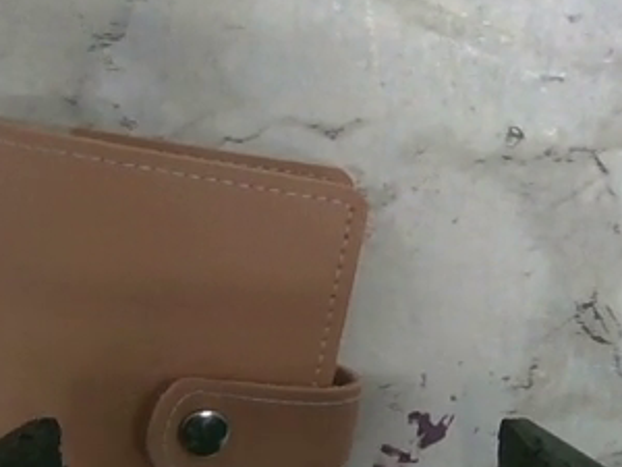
How far away does the spot at <9, 351> sit from the point where this was shot (centimetres)? Tell me briefly.
Answer:
15.7 cm or so.
How far away does the card holder at pixel <150, 380> sit from the point where this was shot (centimetres)? Tell me briefly.
Answer:
15.8 cm or so.
How far away does the spot at <338, 92> sit from the point where this was shot (centimetres)? Tell me briefly.
Answer:
17.3 cm or so.
How far away does the spot at <168, 451> sit from the point where this was shot (centimetres)? Tell me briefly.
Answer:
15.4 cm or so.
